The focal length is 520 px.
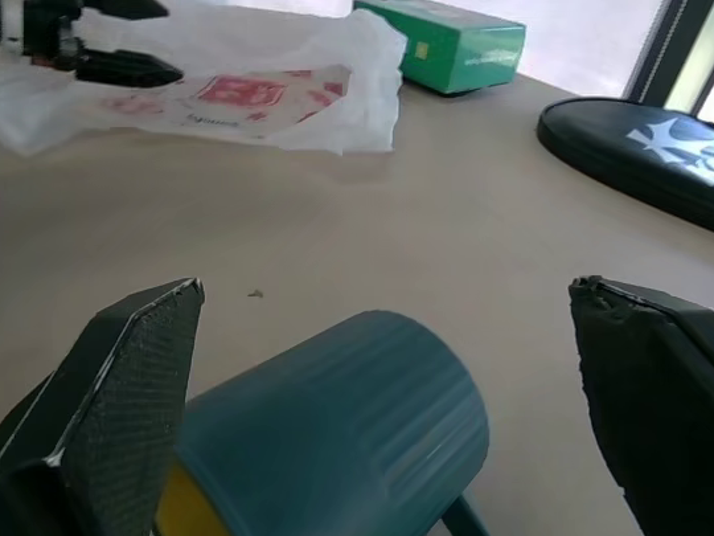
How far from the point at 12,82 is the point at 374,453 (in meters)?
0.39

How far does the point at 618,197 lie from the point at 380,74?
0.23m

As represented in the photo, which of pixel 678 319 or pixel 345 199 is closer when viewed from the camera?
pixel 678 319

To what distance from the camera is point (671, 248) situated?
0.40m

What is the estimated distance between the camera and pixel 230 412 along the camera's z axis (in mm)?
148

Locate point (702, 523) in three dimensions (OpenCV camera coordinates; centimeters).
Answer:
(4.3, 3.1, 6.6)

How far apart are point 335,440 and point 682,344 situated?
0.10 metres

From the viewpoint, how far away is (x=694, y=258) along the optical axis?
38.8 centimetres

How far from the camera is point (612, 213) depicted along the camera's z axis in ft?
1.43

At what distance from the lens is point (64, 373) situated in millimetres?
64

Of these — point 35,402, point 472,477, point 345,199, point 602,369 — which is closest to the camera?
point 35,402

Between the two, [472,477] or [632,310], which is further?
[472,477]

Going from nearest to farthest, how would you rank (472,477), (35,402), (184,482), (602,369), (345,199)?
(35,402) < (602,369) < (184,482) < (472,477) < (345,199)

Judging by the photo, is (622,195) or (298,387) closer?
(298,387)

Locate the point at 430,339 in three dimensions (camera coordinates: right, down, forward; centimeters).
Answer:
(2.6, 2.5, 18.8)

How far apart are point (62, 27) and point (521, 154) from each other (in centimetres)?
40.4

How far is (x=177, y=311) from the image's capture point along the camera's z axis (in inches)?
3.53

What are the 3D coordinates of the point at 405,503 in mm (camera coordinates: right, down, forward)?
(14, 68, 153)

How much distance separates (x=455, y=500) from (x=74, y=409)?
15.7 centimetres

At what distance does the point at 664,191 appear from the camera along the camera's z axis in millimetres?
449

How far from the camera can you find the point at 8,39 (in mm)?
322

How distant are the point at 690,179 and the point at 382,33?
0.29 meters

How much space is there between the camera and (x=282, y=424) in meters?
0.15
